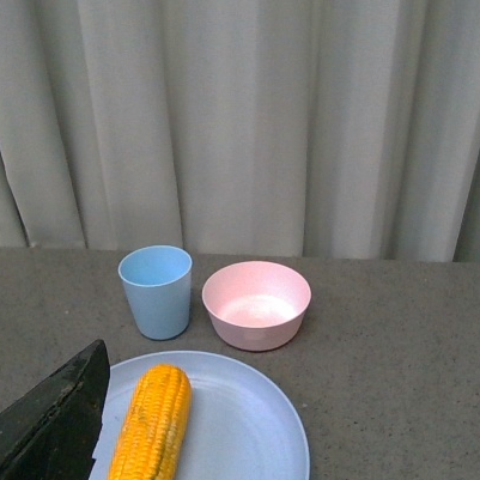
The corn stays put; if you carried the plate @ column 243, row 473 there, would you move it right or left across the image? left
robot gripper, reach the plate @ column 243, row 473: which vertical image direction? down
